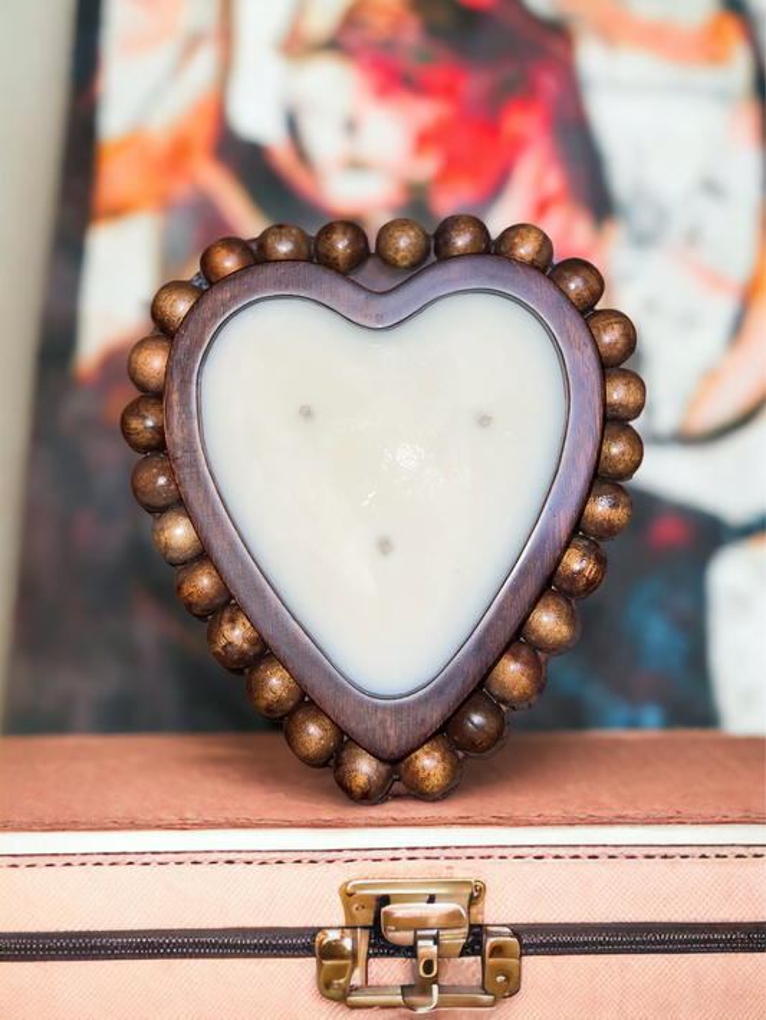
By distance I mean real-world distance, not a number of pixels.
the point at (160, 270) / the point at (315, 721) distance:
21.5 centimeters
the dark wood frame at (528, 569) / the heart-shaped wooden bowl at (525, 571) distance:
0.1 centimeters
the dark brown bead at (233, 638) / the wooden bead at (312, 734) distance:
3.6 centimeters
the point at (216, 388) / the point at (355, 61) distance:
19.6 centimeters
